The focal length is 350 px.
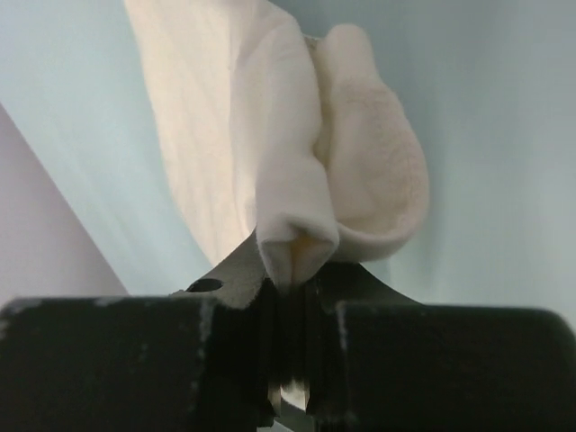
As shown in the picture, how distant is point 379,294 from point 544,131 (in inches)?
5.66

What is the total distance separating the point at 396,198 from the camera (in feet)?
0.430

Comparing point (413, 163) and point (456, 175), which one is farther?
point (456, 175)

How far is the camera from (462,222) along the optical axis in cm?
20.4

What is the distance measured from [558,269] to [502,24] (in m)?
0.132

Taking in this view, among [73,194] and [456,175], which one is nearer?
[456,175]

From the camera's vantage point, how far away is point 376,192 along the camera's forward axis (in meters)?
0.132

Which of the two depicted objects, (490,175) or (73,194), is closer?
(490,175)

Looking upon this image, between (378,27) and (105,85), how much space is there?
0.886 feet

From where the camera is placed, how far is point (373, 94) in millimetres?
136

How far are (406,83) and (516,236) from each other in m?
0.106

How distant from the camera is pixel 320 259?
0.103m

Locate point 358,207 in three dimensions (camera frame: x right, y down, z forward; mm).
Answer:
(30, -7, 131)

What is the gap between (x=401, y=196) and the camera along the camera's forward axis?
0.131m

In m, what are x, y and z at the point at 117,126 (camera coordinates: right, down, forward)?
(-0.166, -0.101, 0.350)

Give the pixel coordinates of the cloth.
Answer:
[297,180]

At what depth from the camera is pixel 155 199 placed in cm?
37.0

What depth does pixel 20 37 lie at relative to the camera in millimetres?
394
